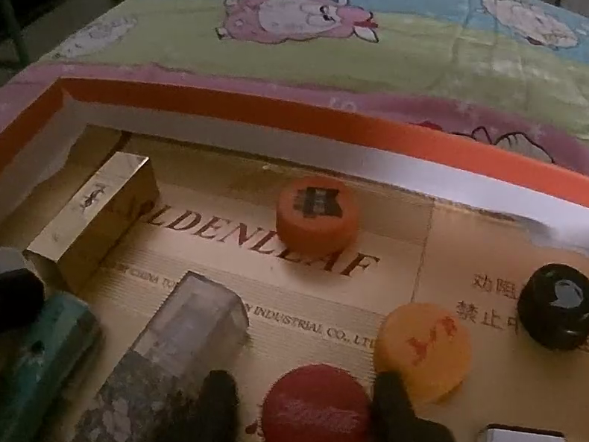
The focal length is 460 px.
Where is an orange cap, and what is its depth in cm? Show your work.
Position in the image: (421, 341)
Edges: (385, 319), (460, 383)
Size in pixels = √((460 − 385)² + (383 − 319)²) = 99 px
Real size ≈ 2.9 cm
Distance = focal length × real size / size in pixels = 460 × 2.9 / 99 = 13.5 cm
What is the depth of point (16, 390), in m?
0.118
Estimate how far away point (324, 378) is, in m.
0.123
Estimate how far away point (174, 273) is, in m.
0.160
